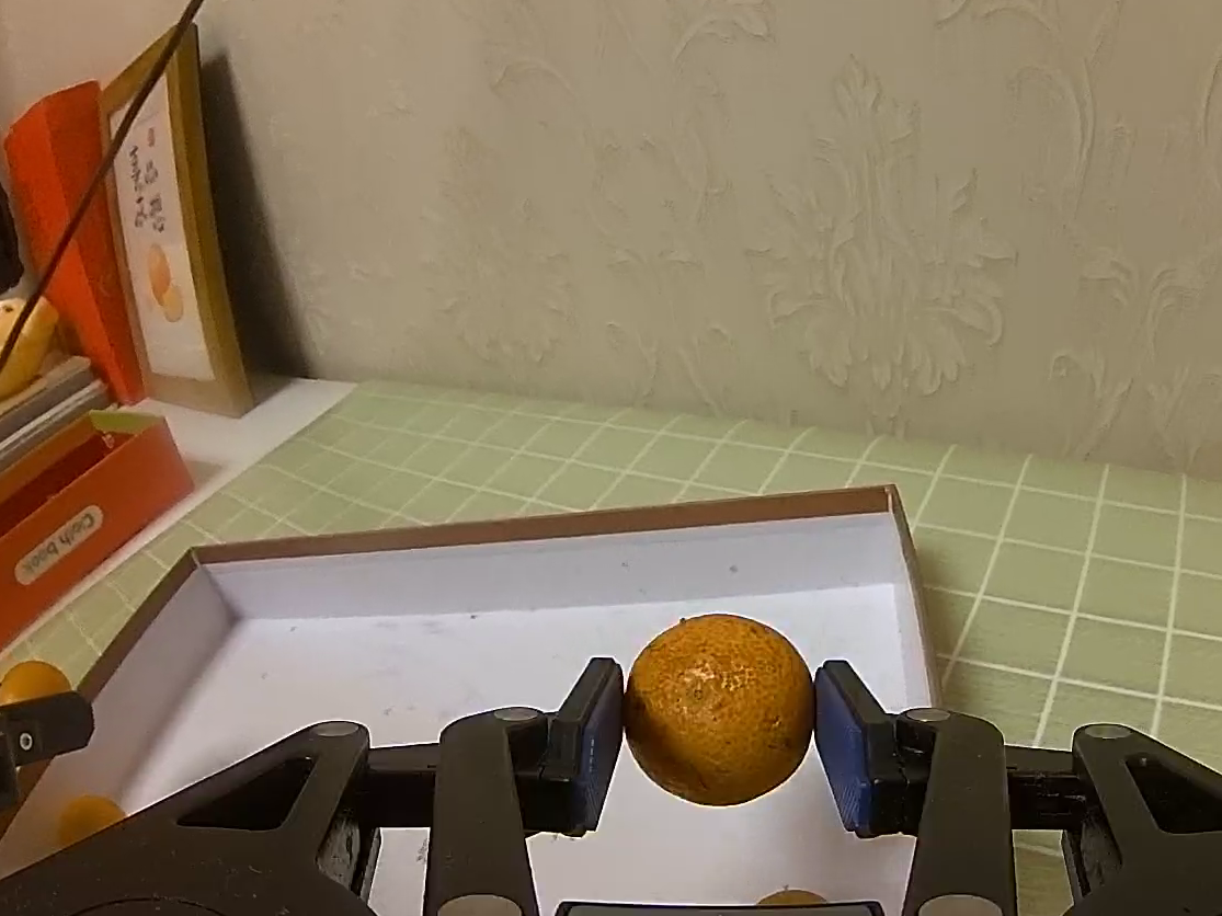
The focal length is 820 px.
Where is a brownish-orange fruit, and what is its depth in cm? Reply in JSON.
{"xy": [718, 696], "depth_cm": 12.7}
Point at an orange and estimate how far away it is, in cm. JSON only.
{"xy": [36, 676], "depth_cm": 19.1}
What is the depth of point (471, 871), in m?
0.064
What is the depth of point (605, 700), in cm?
11.7
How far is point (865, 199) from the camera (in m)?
0.374
